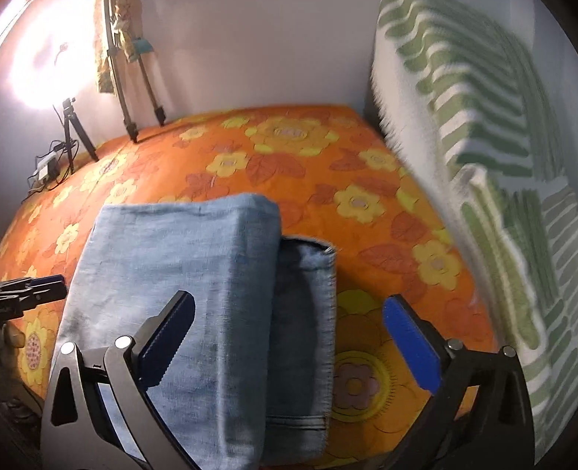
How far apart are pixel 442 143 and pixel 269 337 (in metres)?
0.370

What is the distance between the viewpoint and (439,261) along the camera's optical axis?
0.225 metres

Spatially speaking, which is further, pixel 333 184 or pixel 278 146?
pixel 278 146

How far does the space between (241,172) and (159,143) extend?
0.260m

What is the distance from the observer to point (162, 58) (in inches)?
14.33

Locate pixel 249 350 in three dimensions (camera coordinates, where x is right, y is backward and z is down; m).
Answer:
(-0.025, -0.132, 0.074)

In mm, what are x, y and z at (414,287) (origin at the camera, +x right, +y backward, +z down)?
(130, -207, 55)

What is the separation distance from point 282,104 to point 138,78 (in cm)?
39.4

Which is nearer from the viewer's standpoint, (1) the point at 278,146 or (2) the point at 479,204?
(2) the point at 479,204

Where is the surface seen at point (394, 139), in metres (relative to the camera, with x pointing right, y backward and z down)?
(0.200, -0.373, -0.179)

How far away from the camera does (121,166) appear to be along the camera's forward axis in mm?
374

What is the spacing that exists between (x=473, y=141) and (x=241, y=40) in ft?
1.671

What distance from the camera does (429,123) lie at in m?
0.312

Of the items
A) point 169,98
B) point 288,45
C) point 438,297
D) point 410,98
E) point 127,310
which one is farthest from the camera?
point 169,98

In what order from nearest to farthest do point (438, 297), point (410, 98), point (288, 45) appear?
point (438, 297) → point (410, 98) → point (288, 45)

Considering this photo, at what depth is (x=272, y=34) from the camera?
1.219ft

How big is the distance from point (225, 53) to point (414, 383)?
0.658 meters

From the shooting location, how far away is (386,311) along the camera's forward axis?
0.338 ft

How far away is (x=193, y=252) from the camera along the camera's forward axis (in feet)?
0.571

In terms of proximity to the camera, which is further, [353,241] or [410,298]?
[353,241]

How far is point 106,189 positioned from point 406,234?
19.68 inches

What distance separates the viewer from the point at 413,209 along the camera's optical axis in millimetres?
279

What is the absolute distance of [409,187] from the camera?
0.308 metres
